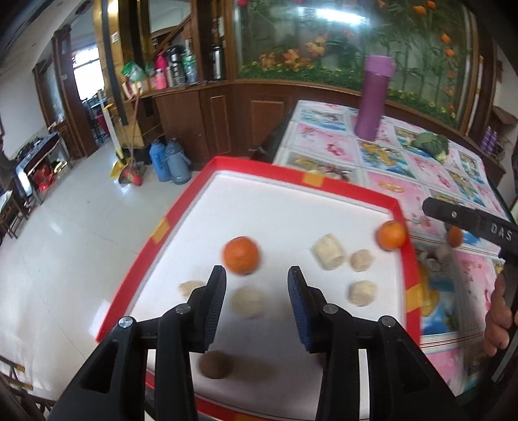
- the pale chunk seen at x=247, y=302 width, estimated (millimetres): 27
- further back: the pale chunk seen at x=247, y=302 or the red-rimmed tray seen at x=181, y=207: red-rimmed tray
